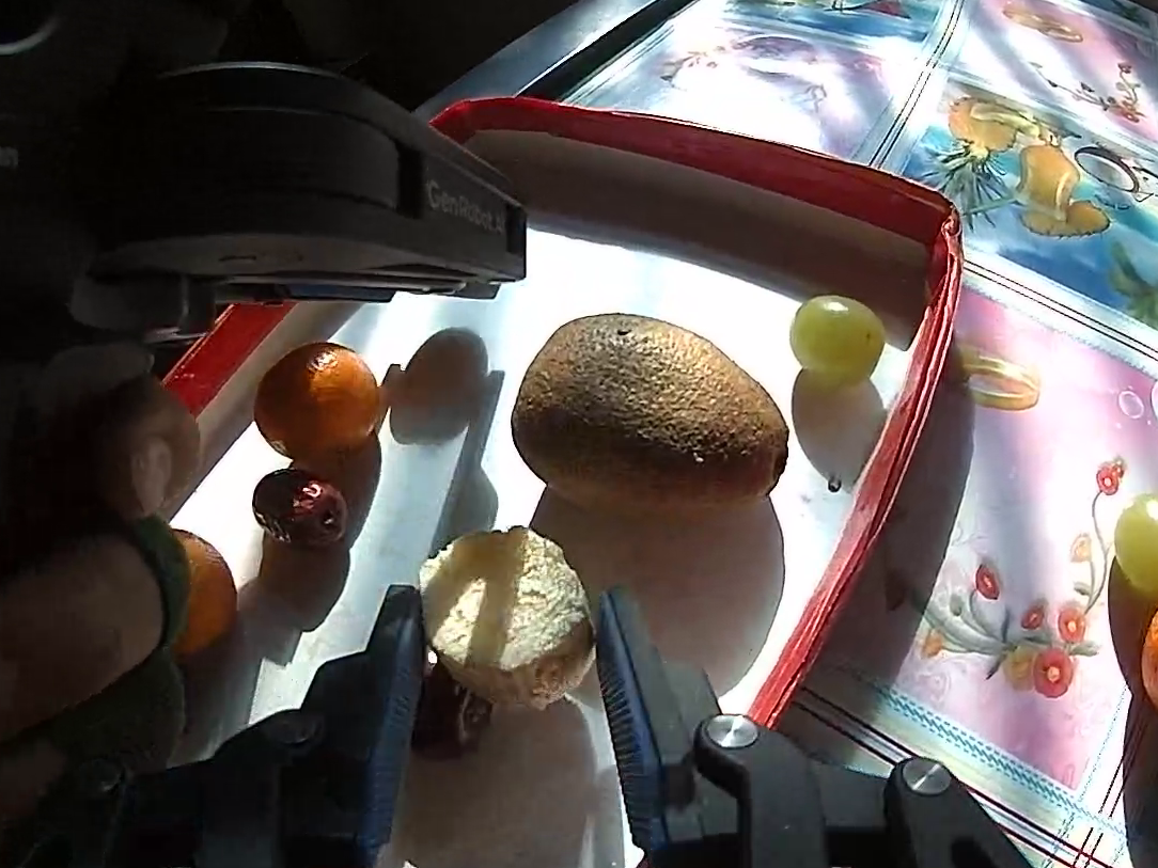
Input: After setting the jaws for the grape @ [836, 334] and then reaching for the kiwi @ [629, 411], is the jaw gap too narrow or too wide?
1: too narrow
2: too wide
Output: 1
Input: From the camera's angle, does the kiwi head right if it's pushed away from the tangerine @ [321, 401]?
1: no
2: yes
Output: 2
Input: A vertical partition drawn in the image halfway between the grape @ [836, 334] and the kiwi splits the picture in two. Which part holds the grape @ [836, 334]: right or left?
1: right
2: left
Output: 1
Input: Which would be easier to squeeze onto a nearly full shelf, the grape @ [836, 334] or the kiwi?
1: the kiwi
2: the grape
Output: 2
Input: Shifting the tangerine @ [321, 401] which way, left or right in the camera view, would widen the horizontal gap between it and the grape @ [836, 334]?
1: right
2: left
Output: 2
